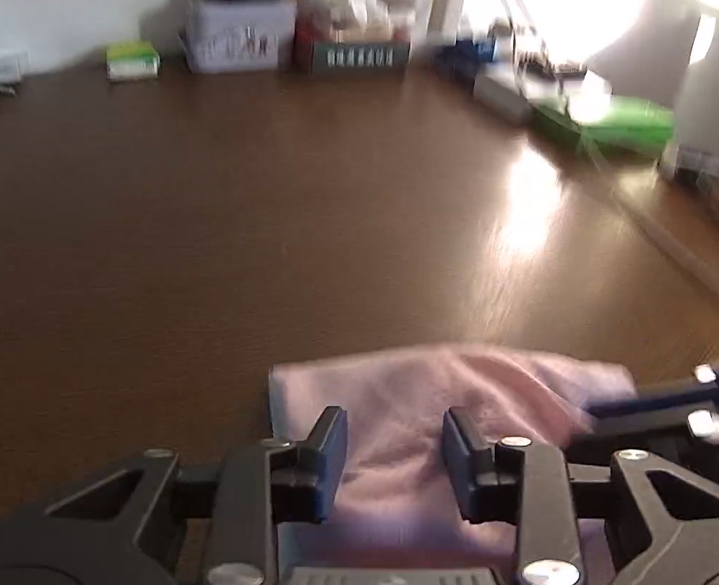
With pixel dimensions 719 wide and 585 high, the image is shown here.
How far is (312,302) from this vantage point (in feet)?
0.85

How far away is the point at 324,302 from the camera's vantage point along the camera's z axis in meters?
0.26

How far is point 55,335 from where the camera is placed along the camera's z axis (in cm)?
22.1

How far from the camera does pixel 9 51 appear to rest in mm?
435

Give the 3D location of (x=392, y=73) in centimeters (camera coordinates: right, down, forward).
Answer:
(3.2, -22.4, 52.0)

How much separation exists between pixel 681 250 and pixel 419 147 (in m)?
0.21

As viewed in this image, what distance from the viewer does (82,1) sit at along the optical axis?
1.449 feet

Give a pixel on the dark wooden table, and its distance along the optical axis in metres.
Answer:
(180, 232), 0.287 metres

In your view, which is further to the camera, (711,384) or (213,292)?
(213,292)

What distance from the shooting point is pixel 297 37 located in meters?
0.50

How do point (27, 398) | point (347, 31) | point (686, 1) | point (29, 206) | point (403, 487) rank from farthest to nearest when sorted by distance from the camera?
point (686, 1) → point (347, 31) → point (29, 206) → point (27, 398) → point (403, 487)

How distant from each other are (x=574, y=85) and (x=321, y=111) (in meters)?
0.27

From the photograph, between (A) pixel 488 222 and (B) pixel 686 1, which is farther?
(B) pixel 686 1

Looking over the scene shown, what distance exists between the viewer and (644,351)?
0.26m

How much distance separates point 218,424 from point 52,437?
0.07 metres

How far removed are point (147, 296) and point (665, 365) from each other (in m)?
0.27

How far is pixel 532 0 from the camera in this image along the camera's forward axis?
634 mm

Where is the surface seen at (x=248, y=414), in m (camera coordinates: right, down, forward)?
(-0.044, 0.048, 0.207)
